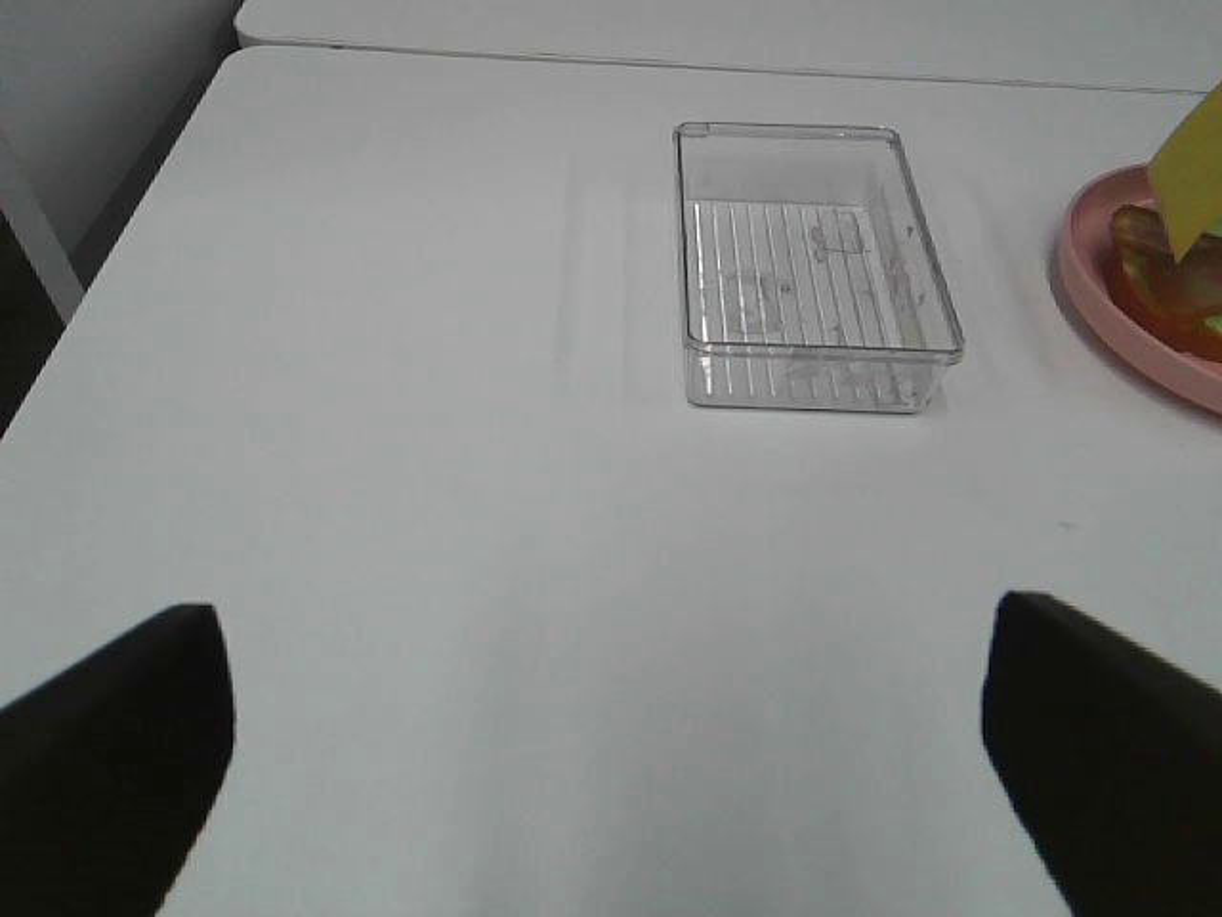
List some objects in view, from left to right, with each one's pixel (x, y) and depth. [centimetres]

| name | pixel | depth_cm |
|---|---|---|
| clear plastic basket | [814, 277] | 54.5 |
| pink plate | [1085, 239] | 54.8 |
| brown food item | [1180, 304] | 49.6 |
| yellow object | [1184, 176] | 48.9 |

